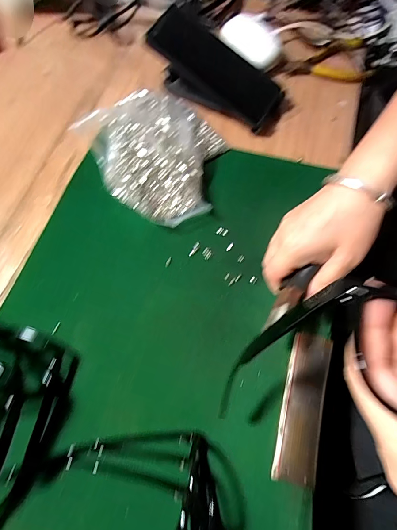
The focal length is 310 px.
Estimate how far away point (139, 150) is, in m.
0.33
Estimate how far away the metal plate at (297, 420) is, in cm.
26.2
